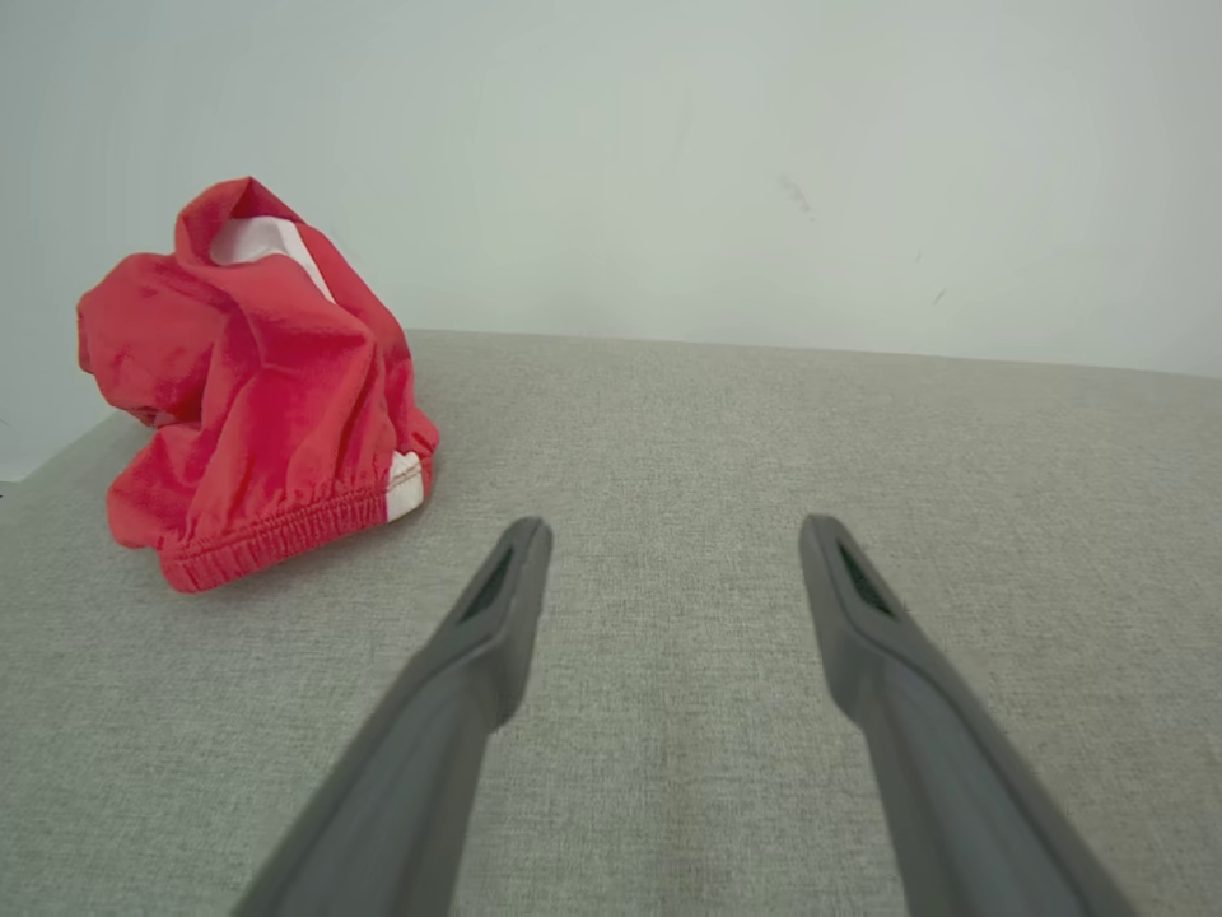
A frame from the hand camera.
I want to know how far the crumpled garment is from the camera. (in mm) Don't use digits.
two hundred thirty-three millimetres
Estimate the crumpled garment's real width, not how big it looks in the image. (in mm) Don't use digits.
one hundred fourteen millimetres
